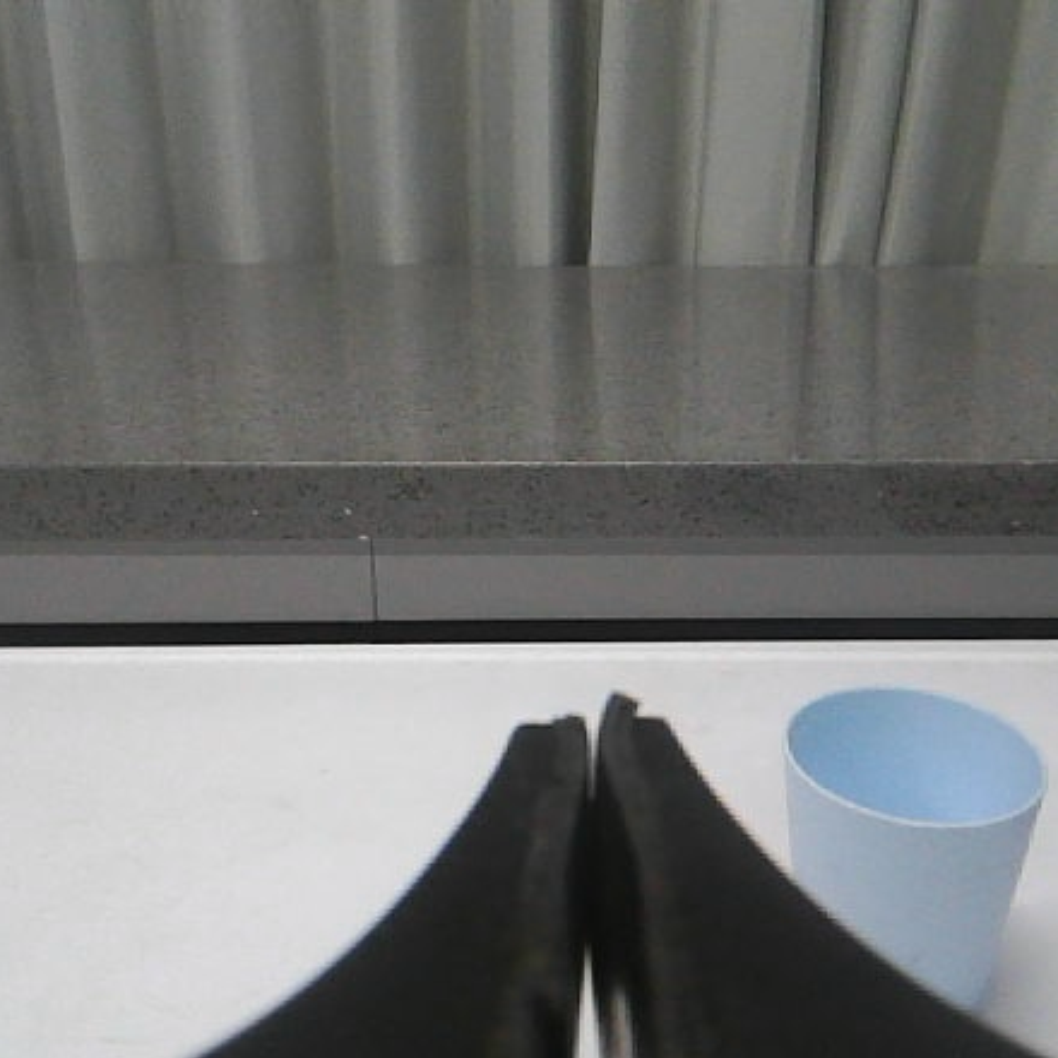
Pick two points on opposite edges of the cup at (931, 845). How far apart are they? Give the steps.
Actual size ≈ 6.6 cm
Edges: (789, 804), (1017, 870)
Size in the image = √((1017 − 789)² + (870 − 804)²) = 237 px
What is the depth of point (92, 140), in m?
1.069
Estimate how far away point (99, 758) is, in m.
0.498
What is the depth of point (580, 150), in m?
1.129
